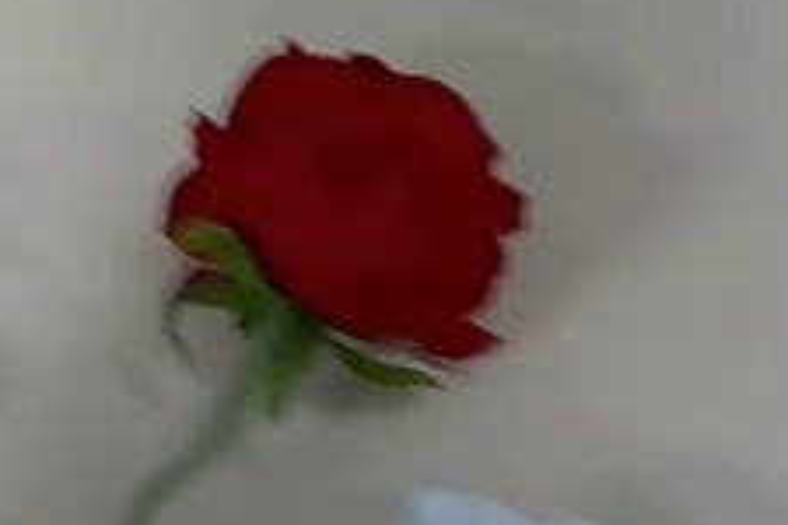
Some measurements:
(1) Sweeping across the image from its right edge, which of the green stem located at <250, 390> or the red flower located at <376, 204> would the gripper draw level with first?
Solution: the red flower
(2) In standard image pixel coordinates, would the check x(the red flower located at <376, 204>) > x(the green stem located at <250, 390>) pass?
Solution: yes
